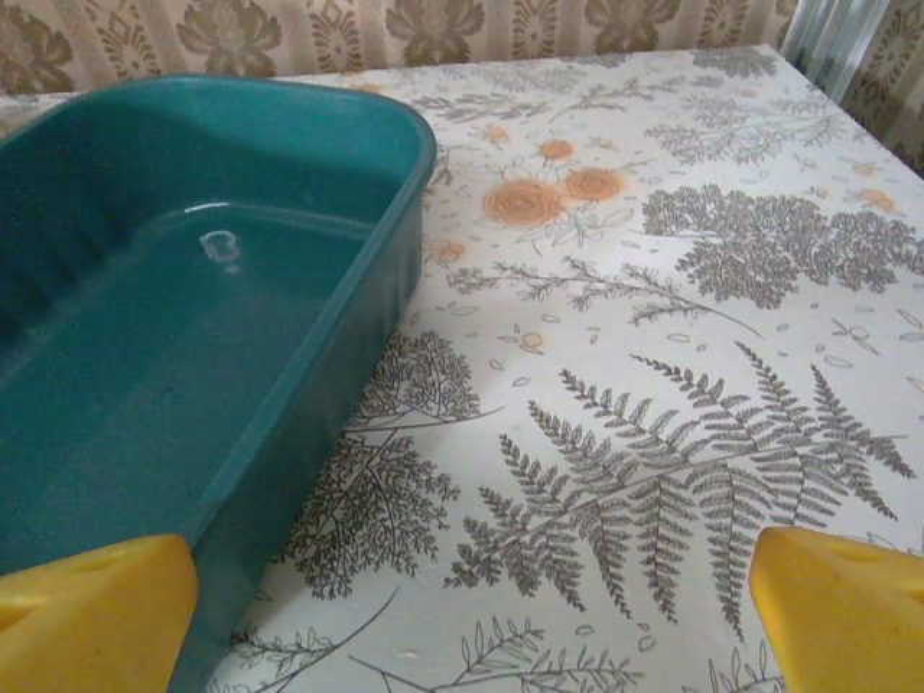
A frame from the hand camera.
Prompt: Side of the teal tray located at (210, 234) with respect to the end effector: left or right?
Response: From what I can see, left.

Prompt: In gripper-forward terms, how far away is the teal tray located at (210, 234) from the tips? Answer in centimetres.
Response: The teal tray located at (210, 234) is 19.8 cm ahead.

